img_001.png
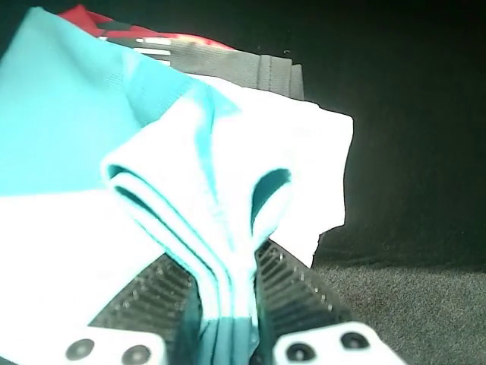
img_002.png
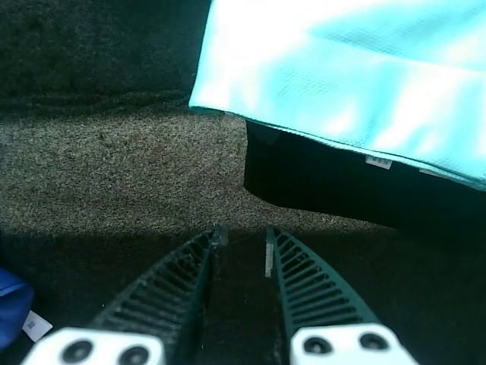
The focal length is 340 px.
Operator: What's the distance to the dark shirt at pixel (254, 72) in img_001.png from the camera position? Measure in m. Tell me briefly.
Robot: It's about 0.204 m away.
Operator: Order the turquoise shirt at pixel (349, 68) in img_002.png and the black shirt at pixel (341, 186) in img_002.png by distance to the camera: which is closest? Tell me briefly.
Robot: The closer one is the turquoise shirt.
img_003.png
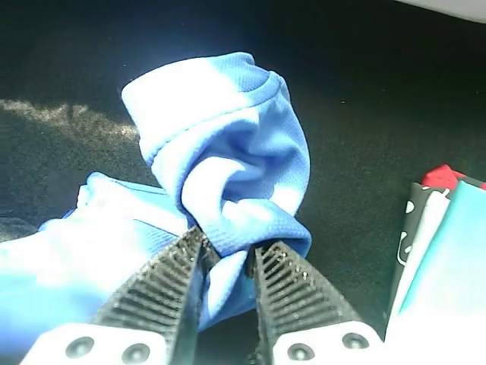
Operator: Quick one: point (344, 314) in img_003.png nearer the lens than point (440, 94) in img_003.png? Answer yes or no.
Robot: yes
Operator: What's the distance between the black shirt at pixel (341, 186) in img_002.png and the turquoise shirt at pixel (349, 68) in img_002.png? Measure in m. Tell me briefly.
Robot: Somewhere around 0.097 m.
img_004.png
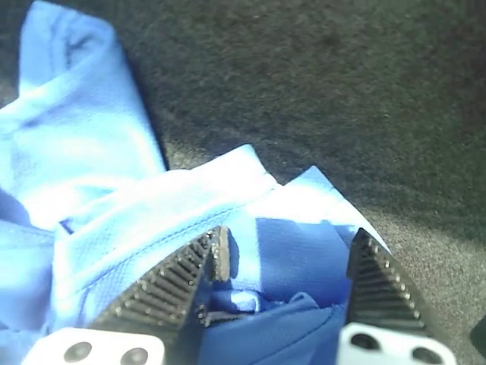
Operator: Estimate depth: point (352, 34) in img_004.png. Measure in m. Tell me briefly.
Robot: The depth is 0.128 m.
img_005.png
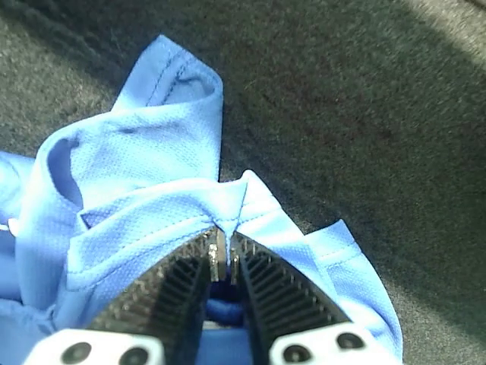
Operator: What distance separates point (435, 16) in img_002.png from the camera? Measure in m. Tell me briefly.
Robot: It's roughly 0.136 m from the lens.
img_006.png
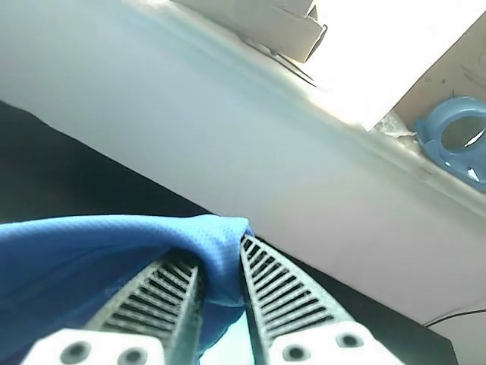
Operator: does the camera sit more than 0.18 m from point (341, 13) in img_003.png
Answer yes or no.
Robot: yes
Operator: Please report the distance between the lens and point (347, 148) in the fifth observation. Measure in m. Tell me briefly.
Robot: 0.163 m from the camera.
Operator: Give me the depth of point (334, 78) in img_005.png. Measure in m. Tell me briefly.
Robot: That's 0.155 m.
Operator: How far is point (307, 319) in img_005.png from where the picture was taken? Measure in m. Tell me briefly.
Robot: Maybe 0.086 m.
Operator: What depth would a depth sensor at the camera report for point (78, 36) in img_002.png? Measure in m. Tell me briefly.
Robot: That's 0.216 m.
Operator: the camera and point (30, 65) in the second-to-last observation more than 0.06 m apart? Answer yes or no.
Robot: yes
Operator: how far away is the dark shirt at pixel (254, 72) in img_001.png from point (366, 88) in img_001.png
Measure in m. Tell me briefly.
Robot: I get 0.123 m.
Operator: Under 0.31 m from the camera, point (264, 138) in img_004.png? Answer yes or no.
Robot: yes
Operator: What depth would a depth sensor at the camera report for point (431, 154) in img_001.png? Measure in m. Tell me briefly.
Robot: Looks like 0.299 m.
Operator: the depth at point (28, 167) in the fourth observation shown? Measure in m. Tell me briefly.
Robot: Estimated at 0.131 m.
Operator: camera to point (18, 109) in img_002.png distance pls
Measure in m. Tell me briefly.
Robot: Roughly 0.214 m.
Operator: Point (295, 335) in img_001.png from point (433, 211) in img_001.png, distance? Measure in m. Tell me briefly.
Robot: Best guess: 0.273 m.
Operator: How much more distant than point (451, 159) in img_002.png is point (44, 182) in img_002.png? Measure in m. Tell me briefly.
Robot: The gap is 0.073 m.
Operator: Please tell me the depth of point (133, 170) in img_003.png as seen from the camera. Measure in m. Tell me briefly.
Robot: Looks like 0.317 m.
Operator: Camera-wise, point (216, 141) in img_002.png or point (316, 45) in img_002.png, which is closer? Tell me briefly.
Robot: Point (316, 45) in img_002.png is closest.
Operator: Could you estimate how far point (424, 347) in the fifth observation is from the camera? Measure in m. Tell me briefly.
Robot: About 0.188 m from the camera.
